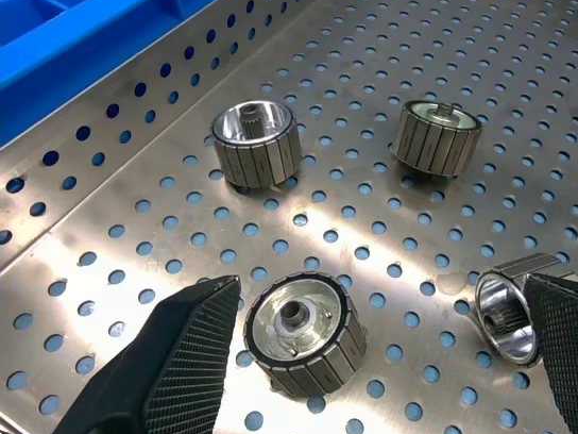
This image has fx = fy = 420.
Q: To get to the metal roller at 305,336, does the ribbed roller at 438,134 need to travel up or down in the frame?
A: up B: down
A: B
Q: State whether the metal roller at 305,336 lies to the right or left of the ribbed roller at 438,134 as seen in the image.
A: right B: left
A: B
